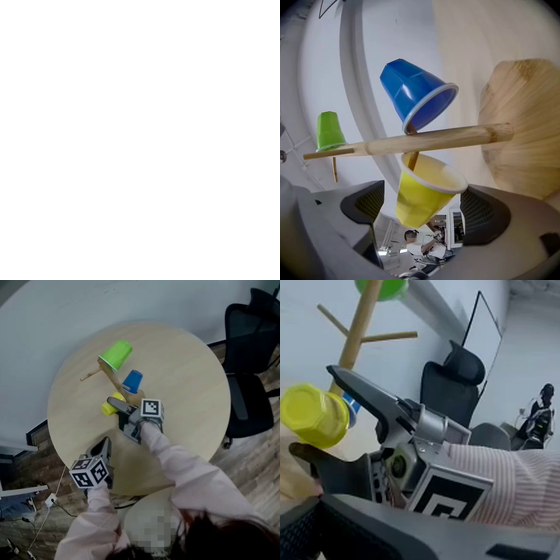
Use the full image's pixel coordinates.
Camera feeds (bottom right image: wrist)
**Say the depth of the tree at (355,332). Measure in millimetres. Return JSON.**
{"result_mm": 210}

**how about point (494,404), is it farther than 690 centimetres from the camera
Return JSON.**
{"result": false}

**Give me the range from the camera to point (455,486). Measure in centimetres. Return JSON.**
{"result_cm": 14.5}

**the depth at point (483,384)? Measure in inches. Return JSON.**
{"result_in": 101.5}

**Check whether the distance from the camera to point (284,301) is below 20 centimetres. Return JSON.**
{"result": false}

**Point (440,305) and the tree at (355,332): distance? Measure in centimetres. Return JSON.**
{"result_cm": 141.8}

